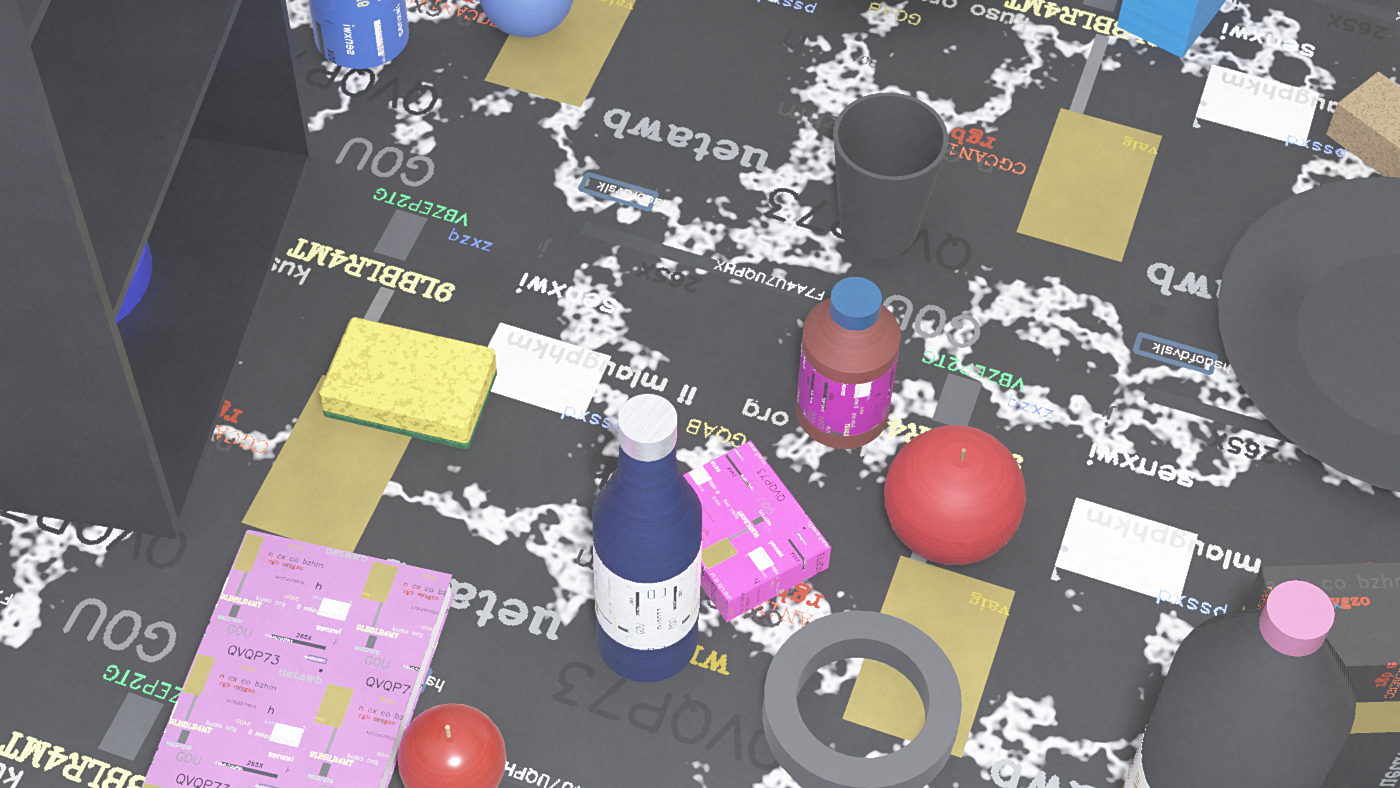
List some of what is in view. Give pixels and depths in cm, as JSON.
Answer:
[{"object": "sponge", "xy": [409, 383], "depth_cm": 145.7}, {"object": "cup", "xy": [886, 150], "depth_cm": 154.5}]

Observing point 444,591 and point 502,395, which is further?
point 502,395

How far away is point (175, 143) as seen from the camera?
4.305ft

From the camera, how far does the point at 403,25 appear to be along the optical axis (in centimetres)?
162.8

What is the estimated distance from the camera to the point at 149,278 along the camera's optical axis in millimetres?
1520

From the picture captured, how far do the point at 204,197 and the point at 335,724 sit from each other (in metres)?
0.411

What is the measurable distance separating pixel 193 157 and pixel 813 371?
463mm

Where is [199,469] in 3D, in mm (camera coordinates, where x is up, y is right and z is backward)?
(-46, -307, -1447)

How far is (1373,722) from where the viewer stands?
1251 mm

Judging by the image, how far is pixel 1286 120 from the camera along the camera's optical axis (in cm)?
162.9

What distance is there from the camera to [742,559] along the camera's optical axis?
54.79 inches

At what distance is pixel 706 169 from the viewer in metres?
1.594

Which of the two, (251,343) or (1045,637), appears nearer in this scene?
(1045,637)

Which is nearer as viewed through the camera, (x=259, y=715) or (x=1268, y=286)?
(x=259, y=715)

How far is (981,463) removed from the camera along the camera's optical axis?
1.373m

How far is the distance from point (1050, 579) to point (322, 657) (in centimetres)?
43.4

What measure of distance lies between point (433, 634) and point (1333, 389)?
588mm

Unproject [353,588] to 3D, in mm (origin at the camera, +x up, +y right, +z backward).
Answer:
(-114, -203, -1379)
